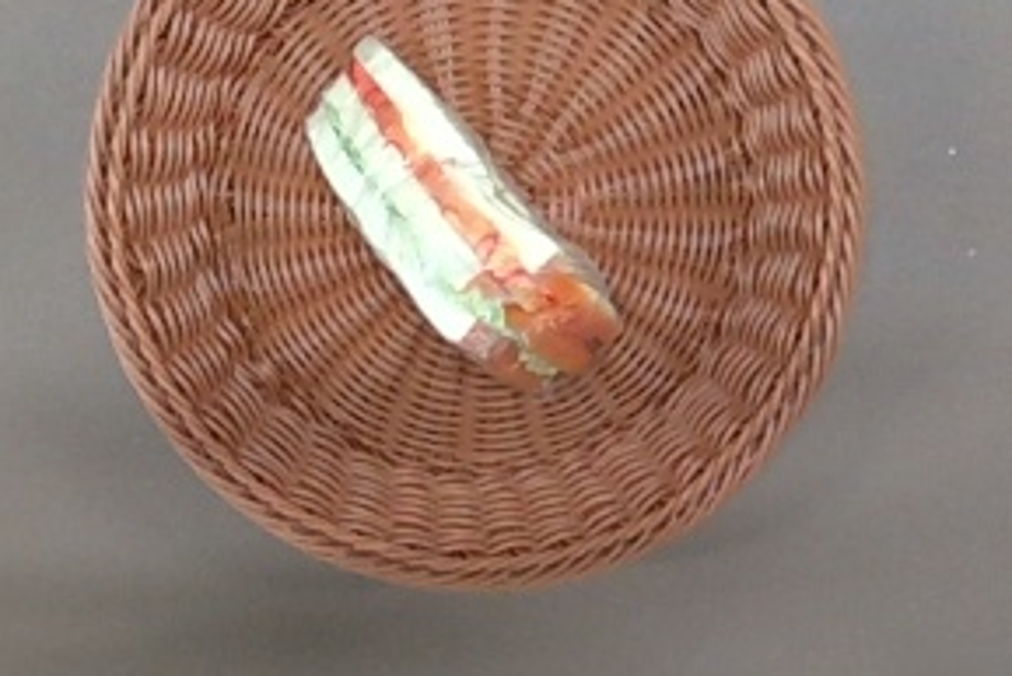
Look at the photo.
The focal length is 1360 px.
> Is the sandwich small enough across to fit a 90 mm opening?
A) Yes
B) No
A
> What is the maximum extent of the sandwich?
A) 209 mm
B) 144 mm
B
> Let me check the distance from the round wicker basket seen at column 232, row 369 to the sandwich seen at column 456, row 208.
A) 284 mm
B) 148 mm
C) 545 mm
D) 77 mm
B
